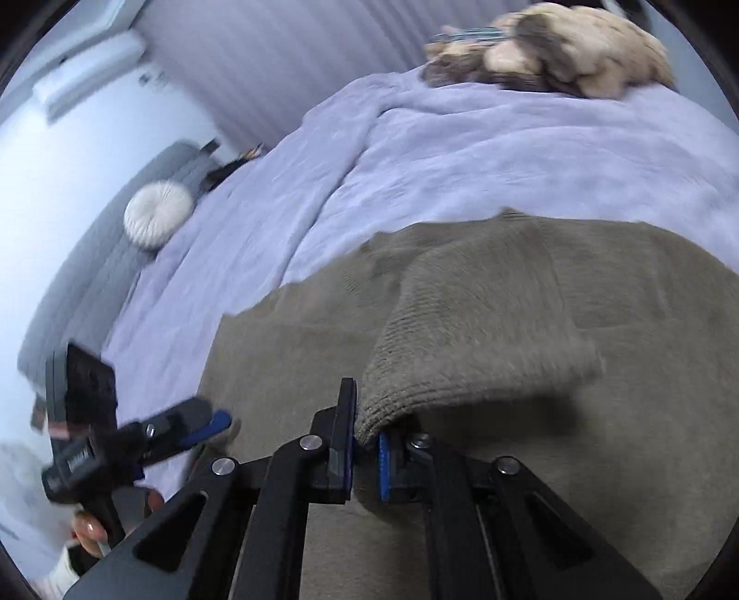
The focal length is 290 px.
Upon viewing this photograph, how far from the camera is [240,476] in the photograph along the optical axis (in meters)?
0.06

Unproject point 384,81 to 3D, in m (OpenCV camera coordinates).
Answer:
(0.088, -0.937, 0.845)

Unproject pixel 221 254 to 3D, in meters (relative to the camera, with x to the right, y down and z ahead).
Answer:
(-0.260, -0.114, 0.471)

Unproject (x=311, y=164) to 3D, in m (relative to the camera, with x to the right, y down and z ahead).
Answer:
(-0.107, -0.324, 0.537)

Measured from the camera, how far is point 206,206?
3.483ft

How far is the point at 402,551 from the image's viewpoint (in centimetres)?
10.9

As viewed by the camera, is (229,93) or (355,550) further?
(229,93)

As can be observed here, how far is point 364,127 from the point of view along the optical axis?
1.650ft

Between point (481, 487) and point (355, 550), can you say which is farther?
point (355, 550)

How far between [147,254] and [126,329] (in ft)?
1.67

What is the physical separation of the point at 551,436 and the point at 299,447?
10.7 centimetres

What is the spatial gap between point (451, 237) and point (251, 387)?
0.21m

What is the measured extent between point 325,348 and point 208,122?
2.37 m

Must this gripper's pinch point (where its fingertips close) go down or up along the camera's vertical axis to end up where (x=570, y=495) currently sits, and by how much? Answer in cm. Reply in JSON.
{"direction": "down", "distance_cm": 4.3}

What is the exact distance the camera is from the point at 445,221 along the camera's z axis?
215 millimetres

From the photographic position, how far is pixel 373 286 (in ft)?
0.71

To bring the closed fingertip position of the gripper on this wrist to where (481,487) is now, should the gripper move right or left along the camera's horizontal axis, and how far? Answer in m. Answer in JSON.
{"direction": "right", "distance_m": 0.030}

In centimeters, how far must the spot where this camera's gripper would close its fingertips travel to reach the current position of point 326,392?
6.9

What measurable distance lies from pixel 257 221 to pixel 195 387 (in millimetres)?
309

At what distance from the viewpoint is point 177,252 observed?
922 millimetres

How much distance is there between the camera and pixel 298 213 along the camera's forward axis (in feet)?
1.36

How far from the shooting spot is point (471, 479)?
63 millimetres

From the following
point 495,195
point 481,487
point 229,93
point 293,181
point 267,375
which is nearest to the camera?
point 481,487

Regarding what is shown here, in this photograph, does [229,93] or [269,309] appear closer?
[269,309]

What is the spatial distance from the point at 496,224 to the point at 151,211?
1.45 meters

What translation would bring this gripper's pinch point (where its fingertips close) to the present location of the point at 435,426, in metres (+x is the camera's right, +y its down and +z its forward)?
(0.036, 0.020, 0.006)

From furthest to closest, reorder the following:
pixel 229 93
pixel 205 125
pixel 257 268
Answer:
pixel 205 125, pixel 229 93, pixel 257 268
